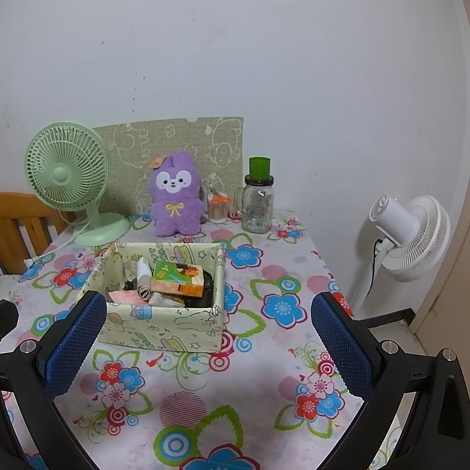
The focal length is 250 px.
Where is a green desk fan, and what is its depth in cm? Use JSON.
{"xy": [66, 158], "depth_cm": 45.8}
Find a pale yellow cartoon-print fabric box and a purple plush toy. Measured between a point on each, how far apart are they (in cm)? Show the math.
Pale yellow cartoon-print fabric box: at (130, 325), depth ≈ 29.4 cm
Purple plush toy: at (177, 207), depth ≈ 61.1 cm
Offset in the image plane ≈ 17.4 cm
Depth offset = 61.1 - 29.4 = 31.7 cm
Total distance = sqrt(offset in the image plane^2 + depth offset^2) = sqrt(17.4^2 + 31.7^2) = 36.2 cm
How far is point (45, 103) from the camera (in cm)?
59.0
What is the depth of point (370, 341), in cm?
6.5
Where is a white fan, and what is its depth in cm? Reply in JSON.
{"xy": [416, 229], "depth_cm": 54.6}
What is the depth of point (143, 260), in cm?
40.5
